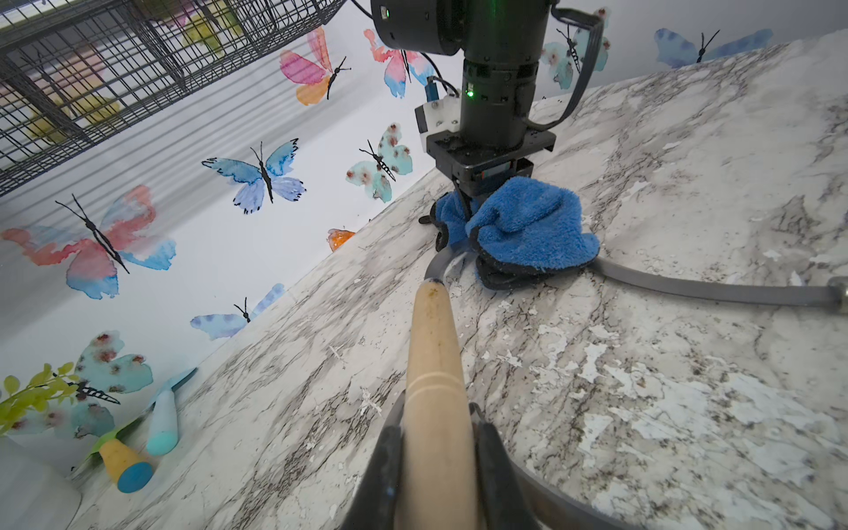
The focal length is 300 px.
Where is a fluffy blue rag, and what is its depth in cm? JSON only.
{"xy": [525, 229], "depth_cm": 23.1}
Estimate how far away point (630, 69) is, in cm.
51.9
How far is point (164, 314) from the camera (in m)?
0.443
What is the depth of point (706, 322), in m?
0.175
